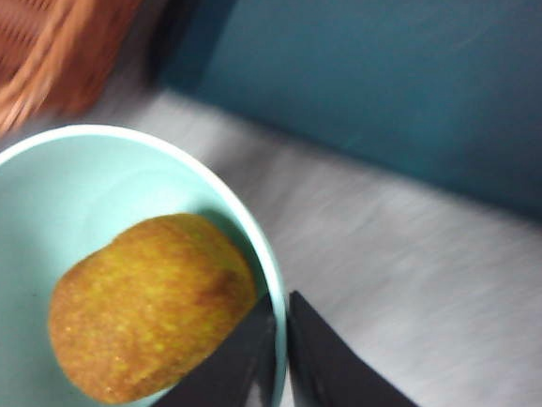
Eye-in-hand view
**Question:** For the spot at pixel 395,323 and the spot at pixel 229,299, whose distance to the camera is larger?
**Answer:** spot at pixel 395,323

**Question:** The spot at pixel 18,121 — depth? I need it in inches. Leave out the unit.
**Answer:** 7.3

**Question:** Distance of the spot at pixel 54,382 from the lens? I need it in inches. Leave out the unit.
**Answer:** 5.7

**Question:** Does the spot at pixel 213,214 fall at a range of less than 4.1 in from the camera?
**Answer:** Nope.

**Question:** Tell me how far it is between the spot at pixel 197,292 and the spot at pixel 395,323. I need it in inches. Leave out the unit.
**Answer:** 4.3

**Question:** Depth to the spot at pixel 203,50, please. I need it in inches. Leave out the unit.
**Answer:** 9.2

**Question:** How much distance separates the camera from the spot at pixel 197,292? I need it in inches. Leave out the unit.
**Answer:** 4.6

